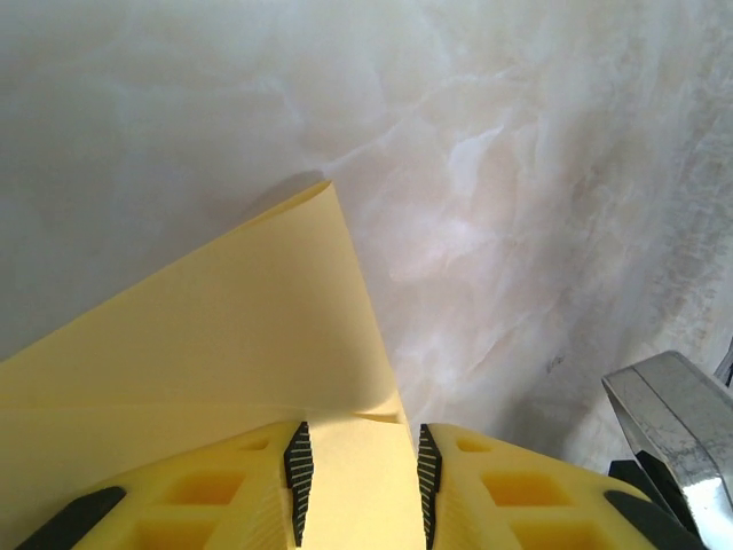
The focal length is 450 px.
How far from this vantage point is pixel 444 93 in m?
0.096

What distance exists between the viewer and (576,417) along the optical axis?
0.212 meters

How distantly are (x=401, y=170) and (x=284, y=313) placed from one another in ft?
0.124

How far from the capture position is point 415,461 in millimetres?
122

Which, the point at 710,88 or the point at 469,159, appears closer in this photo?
the point at 469,159

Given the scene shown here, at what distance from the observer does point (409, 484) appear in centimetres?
12.3

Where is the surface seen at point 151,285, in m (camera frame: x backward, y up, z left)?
(-0.066, -0.001, 0.030)

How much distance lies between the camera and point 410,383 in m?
0.115

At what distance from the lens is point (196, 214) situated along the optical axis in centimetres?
6.7

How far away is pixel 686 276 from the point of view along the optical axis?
0.284m

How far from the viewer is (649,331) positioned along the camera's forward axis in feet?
0.850

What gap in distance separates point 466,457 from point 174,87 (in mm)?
71

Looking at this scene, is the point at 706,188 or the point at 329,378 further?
the point at 706,188

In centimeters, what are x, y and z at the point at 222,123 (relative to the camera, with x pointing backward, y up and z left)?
(-6.6, 2.3, 2.0)

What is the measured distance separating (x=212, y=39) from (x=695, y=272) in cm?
34.1

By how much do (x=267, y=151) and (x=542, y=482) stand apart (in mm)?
68

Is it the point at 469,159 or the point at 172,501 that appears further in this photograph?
the point at 469,159

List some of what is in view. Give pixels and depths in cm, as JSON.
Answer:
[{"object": "paper", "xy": [218, 332], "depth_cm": 7.5}]
